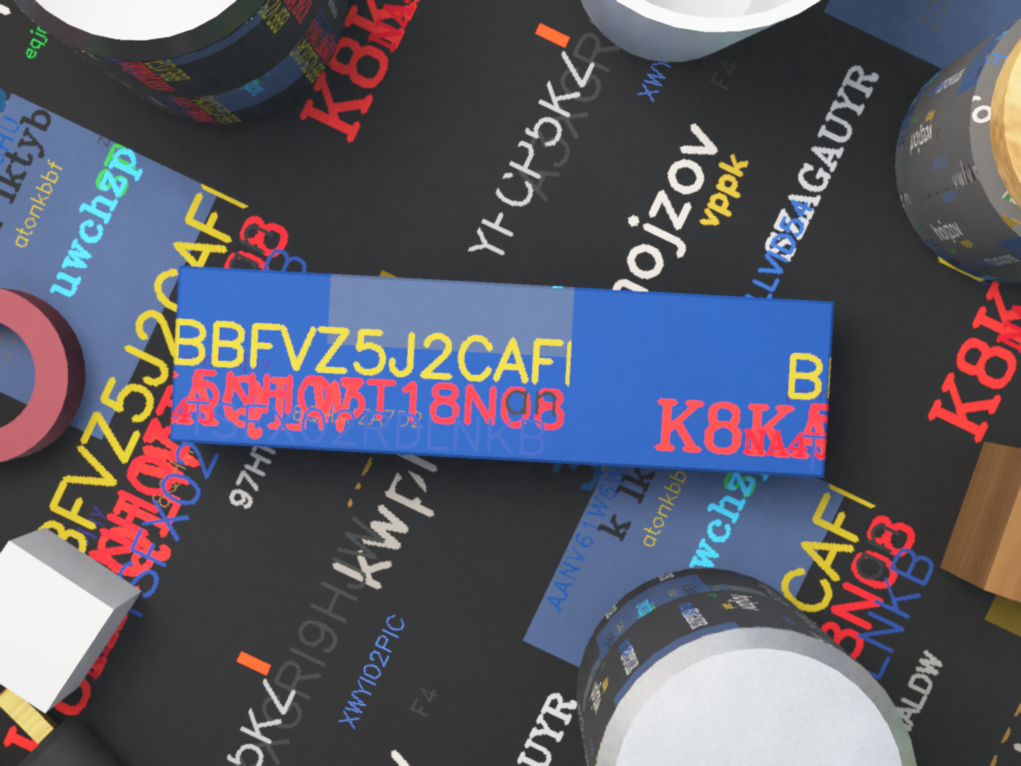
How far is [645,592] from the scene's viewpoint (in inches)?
17.97

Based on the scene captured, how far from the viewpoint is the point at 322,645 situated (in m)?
0.478

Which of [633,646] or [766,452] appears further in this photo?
[766,452]

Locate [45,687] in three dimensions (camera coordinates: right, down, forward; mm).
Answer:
(-127, 83, 444)

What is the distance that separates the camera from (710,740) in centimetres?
36.8

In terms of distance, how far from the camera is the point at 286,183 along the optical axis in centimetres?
47.5

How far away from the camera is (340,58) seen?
1.556ft

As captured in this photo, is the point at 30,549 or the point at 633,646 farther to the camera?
the point at 30,549

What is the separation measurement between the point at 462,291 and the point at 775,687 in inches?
5.39

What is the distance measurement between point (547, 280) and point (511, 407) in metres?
0.054

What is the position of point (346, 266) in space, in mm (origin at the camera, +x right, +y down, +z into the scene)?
(-48, -34, 475)

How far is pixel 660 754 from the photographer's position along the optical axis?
36.8cm

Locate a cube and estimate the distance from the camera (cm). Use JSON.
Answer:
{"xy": [55, 615], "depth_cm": 44.3}

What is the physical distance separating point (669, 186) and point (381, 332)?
100mm

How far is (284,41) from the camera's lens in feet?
1.340

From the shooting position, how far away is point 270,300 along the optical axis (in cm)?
43.6

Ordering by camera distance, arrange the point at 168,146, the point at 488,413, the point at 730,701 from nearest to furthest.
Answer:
the point at 730,701, the point at 488,413, the point at 168,146

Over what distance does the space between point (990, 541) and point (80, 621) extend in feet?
0.814
